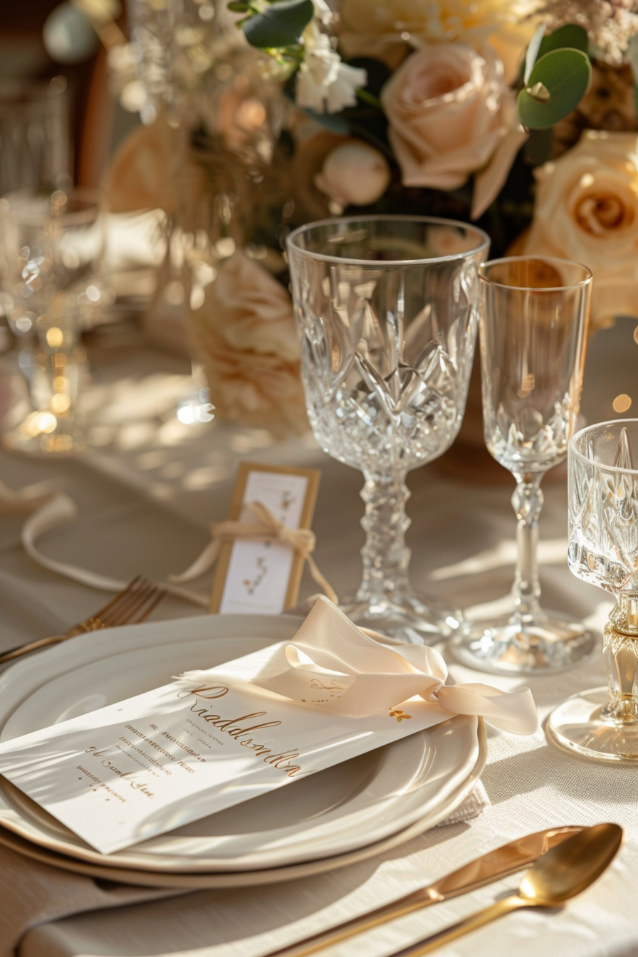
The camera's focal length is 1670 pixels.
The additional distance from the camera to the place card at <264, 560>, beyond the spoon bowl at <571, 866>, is 21 cm.
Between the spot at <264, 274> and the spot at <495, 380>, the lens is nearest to the spot at <495, 380>.
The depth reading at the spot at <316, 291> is 78 cm.
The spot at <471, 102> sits 87 cm from the camera.
